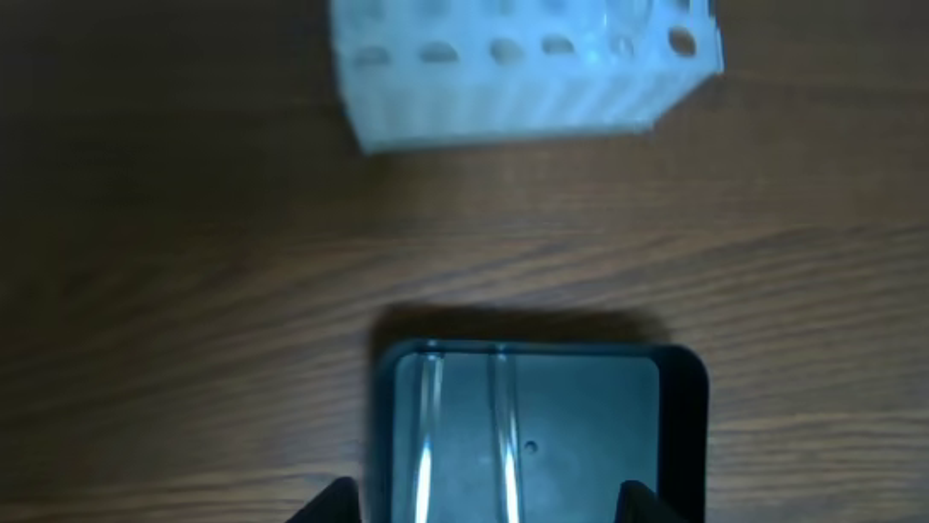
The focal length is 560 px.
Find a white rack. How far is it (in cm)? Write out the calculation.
Position in the image: (513, 94)
Edges: (337, 76), (712, 76)
Span in pixels = 712 - 337 = 375 px
Real span: about 18.5 cm
Distance from the camera = focal length * real span / span in pixels = 560 * 18.5 / 375 = 27.6 cm
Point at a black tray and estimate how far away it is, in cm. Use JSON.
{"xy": [685, 448], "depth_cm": 32.0}
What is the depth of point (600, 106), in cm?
31.6
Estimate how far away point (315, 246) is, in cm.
32.8
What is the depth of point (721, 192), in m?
0.359
